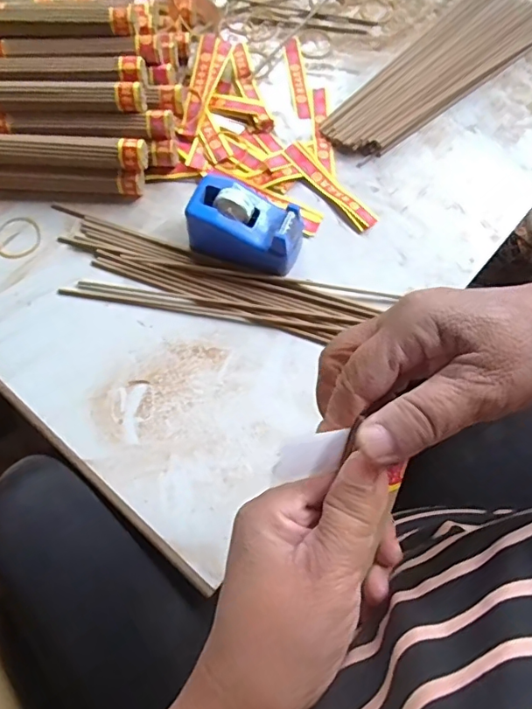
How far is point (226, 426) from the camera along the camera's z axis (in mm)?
426

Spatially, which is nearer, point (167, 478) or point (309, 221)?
point (167, 478)

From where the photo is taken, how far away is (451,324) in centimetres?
20.1

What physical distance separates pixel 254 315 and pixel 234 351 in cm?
3.8

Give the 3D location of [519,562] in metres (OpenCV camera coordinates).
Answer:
(0.103, 0.085, 0.210)

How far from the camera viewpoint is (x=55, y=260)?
48.1 cm

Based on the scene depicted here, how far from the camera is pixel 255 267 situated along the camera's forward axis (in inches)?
18.31

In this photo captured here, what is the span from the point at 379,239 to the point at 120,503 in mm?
329

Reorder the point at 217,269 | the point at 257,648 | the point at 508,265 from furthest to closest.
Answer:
1. the point at 508,265
2. the point at 217,269
3. the point at 257,648

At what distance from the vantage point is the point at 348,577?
19.1 cm

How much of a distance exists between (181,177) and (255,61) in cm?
17.9

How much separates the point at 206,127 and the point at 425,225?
243 millimetres

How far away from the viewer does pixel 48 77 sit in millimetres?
489

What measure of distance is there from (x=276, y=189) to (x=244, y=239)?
0.093 meters

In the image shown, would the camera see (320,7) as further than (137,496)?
Yes

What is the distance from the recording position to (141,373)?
442 millimetres

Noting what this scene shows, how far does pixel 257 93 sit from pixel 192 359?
31.4cm

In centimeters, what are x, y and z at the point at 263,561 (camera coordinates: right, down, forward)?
(-0.1, 7.9, 19.5)

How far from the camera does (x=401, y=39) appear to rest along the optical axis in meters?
0.591

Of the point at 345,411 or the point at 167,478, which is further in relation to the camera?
the point at 167,478

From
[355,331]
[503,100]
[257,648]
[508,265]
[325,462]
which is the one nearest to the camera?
[257,648]

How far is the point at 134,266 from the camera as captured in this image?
479 mm

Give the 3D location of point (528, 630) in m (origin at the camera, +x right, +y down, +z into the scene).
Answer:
(0.095, 0.100, 0.186)
